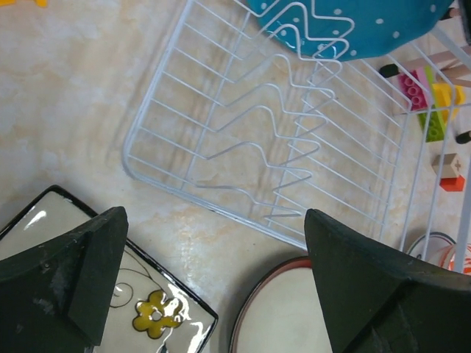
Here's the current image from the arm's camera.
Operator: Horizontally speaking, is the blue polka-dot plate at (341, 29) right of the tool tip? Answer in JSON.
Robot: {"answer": true}
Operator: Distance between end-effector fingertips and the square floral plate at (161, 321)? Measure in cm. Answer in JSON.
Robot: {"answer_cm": 20.4}
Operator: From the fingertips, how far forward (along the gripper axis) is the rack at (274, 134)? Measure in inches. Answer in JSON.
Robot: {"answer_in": 8.4}
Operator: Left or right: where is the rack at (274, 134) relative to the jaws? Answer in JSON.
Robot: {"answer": "right"}
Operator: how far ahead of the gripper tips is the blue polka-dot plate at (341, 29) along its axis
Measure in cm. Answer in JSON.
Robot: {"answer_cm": 26.4}
